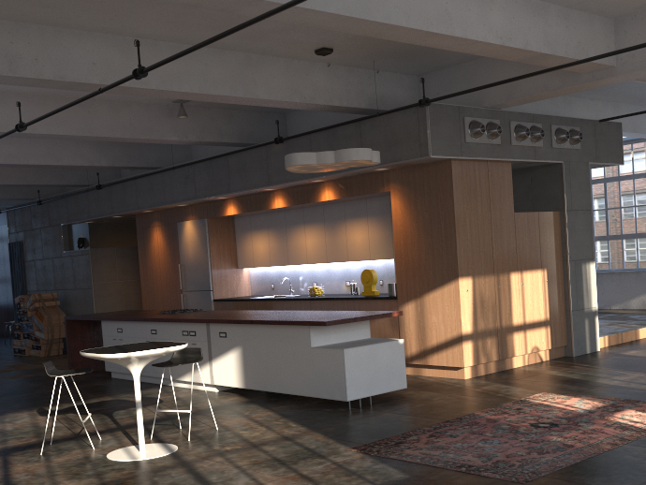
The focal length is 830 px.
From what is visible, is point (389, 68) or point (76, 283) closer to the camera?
point (389, 68)

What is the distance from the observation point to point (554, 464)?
589 centimetres

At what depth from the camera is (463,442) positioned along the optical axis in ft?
22.3

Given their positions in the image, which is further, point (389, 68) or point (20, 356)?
point (20, 356)

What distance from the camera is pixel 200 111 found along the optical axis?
12.5m

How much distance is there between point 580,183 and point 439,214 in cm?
269

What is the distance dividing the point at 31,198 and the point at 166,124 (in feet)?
28.8

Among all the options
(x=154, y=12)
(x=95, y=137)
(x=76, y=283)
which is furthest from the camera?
(x=76, y=283)

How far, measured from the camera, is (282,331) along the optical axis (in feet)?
30.8

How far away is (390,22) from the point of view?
6.81 meters

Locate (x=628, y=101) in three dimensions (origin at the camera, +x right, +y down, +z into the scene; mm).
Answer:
(5323, -2450, 14493)

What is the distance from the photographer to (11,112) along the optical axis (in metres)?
10.7

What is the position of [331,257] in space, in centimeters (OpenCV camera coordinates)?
(14, 23, 1273)

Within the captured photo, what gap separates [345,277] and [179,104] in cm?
357

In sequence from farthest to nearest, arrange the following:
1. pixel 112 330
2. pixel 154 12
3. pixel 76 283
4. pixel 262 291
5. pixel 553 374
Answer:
1. pixel 76 283
2. pixel 262 291
3. pixel 112 330
4. pixel 553 374
5. pixel 154 12

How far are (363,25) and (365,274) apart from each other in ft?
18.0

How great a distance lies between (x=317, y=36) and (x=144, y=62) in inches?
72.0

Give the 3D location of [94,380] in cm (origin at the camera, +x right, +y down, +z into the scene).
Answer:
(-349, 211, 1265)

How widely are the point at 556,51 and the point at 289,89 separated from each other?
3096mm

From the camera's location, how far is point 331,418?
825 centimetres

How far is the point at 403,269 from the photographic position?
35.4 ft

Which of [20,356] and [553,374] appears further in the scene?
[20,356]

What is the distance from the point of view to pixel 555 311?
11.4 meters
